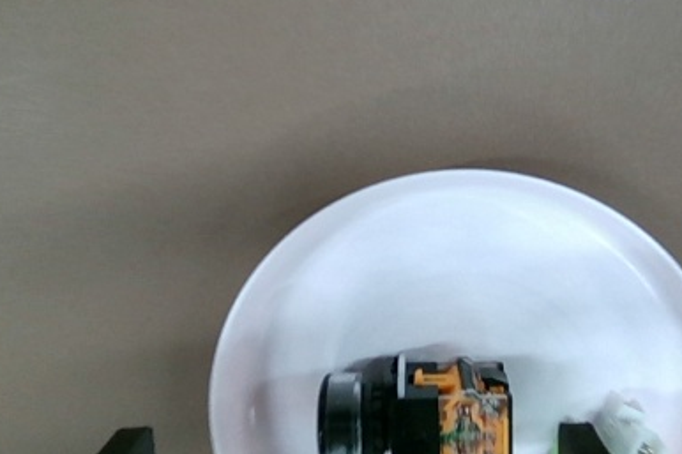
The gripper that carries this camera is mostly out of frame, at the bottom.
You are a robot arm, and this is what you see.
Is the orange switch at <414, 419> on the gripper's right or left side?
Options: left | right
right
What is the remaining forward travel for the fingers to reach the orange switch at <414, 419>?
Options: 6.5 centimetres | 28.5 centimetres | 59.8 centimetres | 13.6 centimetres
6.5 centimetres
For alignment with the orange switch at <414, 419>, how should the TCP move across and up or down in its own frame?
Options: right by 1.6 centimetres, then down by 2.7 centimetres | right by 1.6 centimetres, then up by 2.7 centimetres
right by 1.6 centimetres, then down by 2.7 centimetres
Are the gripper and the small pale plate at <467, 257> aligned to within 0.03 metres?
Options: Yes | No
No
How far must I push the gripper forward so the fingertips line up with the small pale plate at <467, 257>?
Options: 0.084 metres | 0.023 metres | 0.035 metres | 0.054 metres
0.084 metres
